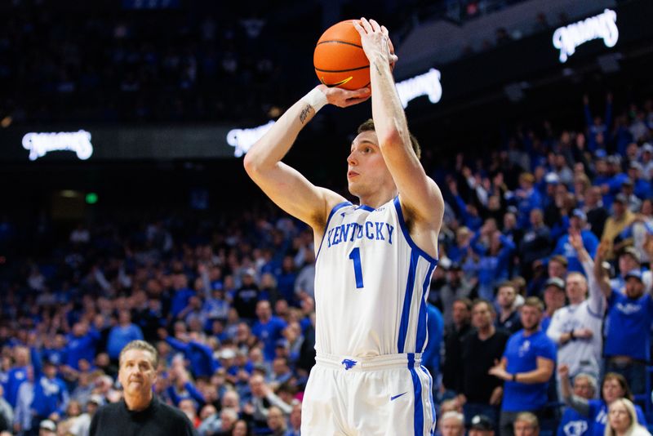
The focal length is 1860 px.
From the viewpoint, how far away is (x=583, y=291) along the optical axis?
17.1m

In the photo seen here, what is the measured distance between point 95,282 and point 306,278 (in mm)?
11982

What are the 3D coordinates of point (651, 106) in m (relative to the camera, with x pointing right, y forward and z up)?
(4.75, 27.14, 1.63)

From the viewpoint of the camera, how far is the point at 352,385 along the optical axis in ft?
23.9

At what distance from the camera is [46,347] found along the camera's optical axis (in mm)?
31766

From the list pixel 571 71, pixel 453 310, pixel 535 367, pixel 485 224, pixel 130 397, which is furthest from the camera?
pixel 571 71

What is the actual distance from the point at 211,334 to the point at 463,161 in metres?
8.12

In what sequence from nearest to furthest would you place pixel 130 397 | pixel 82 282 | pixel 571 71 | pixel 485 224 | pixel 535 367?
pixel 130 397 < pixel 535 367 < pixel 485 224 < pixel 571 71 < pixel 82 282

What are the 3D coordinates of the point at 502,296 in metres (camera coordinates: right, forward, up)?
(1.71, 18.05, -0.77)

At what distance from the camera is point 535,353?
15992mm

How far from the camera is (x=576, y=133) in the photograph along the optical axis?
3128 cm

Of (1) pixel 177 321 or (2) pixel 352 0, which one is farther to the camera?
(2) pixel 352 0

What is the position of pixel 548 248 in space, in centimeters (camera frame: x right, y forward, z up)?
(262, 2187, -36)

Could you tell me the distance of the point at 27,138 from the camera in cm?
4197

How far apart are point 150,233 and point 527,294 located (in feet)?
79.0

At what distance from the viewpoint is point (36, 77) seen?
1778 inches

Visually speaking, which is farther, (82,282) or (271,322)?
(82,282)

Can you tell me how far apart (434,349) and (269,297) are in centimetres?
1101

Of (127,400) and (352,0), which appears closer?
(127,400)

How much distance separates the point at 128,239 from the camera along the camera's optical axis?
45.2 meters

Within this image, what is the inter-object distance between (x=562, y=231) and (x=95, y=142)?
21.9 metres

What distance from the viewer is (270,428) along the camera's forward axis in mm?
19891

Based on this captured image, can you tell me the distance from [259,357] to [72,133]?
19353mm
